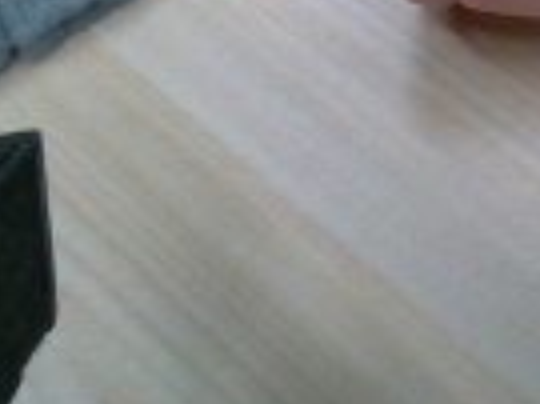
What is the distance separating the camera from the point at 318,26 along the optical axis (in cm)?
14.8

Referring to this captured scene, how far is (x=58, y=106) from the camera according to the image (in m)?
0.151

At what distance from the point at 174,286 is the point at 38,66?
4.9 cm

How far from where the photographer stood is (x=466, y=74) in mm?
140

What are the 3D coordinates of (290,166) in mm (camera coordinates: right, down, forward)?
(4, -6, 140)

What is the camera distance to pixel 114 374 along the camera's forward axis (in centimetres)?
13.3

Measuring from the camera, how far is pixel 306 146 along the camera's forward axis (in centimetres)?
14.0

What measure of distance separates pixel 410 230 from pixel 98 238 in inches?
1.92

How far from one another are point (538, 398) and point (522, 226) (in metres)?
0.025

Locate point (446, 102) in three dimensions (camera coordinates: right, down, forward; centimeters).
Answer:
(2.9, -1.6, 13.9)

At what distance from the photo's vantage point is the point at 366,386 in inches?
4.92

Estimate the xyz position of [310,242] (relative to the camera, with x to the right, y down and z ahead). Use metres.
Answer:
(0.006, 0.006, 0.134)

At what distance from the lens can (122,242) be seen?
0.140m

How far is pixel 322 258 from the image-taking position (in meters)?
0.133

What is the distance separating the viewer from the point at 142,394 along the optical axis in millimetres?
131
